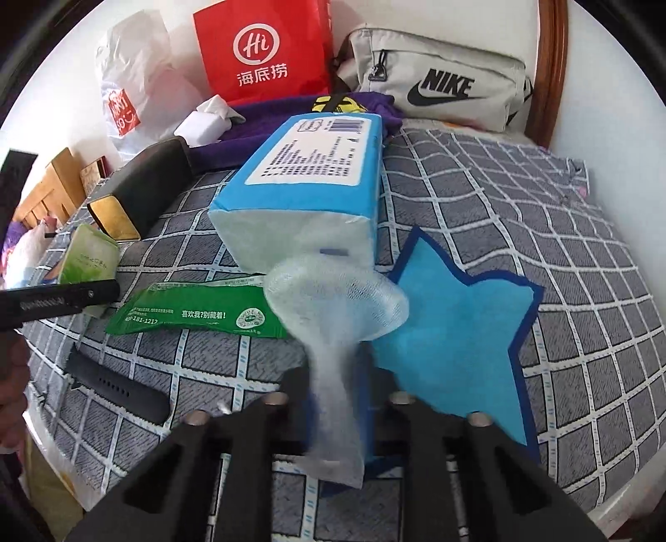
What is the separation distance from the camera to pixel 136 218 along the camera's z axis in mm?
187

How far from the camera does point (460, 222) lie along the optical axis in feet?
0.59

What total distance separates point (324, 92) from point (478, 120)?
0.28 metres

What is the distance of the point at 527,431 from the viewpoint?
8.7 cm

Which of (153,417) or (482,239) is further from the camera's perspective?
(482,239)

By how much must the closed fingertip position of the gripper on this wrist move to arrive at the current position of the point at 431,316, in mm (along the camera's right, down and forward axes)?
(50, -19, 3)

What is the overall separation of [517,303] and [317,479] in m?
0.14

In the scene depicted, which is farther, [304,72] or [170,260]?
[304,72]

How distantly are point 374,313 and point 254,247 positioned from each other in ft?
0.25

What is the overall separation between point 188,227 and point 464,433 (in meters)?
0.24

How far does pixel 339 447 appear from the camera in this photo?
8.9 centimetres

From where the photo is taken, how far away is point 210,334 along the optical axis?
5.26 inches

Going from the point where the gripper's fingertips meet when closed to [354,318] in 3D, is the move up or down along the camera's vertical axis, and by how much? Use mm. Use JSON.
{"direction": "up", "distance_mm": 20}

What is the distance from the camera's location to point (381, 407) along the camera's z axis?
0.249 feet

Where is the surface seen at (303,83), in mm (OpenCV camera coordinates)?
(-61, -344, 340)

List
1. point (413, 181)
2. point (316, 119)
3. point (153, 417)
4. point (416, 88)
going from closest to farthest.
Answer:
point (153, 417)
point (316, 119)
point (413, 181)
point (416, 88)

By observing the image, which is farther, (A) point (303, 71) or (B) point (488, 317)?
(A) point (303, 71)

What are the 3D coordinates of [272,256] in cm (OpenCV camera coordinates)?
(-3.8, -1.6, 14.4)

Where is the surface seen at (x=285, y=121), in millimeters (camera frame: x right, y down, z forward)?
(-86, -263, 350)

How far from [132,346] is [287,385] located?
13.0cm

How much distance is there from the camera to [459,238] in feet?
0.56

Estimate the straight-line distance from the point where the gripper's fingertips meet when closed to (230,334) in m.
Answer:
0.06

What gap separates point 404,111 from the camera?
35.0 centimetres

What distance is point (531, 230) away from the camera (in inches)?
6.74

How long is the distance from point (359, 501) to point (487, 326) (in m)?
0.11

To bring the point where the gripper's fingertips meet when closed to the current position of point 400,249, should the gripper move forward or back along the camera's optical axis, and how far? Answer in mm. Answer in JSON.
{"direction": "forward", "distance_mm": 38}

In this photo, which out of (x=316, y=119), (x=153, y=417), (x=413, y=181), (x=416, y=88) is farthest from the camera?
(x=416, y=88)
